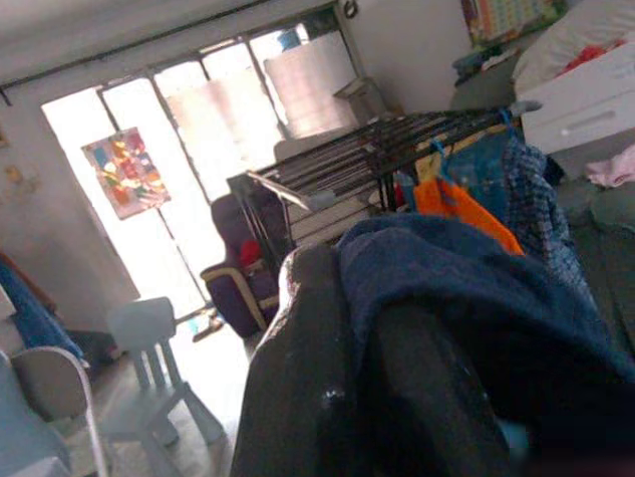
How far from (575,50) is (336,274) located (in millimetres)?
1362

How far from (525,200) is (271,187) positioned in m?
0.566

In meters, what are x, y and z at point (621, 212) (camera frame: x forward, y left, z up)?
(0.838, -0.644, 0.055)

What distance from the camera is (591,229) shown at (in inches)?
35.74

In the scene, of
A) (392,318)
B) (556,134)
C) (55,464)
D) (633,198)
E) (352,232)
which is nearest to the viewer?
(392,318)

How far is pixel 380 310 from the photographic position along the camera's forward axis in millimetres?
66

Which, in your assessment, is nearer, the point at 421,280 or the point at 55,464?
the point at 421,280

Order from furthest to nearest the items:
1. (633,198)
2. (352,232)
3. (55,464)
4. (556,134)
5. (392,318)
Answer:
(556,134) → (633,198) → (55,464) → (352,232) → (392,318)

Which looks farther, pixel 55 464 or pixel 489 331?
pixel 55 464

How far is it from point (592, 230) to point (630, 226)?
9.6 cm

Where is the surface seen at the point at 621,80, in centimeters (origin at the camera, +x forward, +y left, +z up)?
(91.7, -70.4, 36.5)

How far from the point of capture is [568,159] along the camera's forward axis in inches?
42.60

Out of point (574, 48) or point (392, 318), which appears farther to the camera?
point (574, 48)

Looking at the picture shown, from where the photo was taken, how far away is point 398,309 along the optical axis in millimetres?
65

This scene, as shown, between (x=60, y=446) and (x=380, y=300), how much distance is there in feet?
3.515

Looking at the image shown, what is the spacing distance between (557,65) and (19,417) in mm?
1624

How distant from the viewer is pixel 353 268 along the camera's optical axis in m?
0.075

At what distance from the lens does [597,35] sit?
41.49 inches

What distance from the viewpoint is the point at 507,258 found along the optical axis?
80 millimetres

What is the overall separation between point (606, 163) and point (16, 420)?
1.457 metres

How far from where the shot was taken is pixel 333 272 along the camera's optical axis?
0.255 ft

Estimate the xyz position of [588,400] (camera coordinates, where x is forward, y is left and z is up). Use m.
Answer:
(0.069, -0.047, -0.028)

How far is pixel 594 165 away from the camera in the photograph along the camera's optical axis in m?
1.004
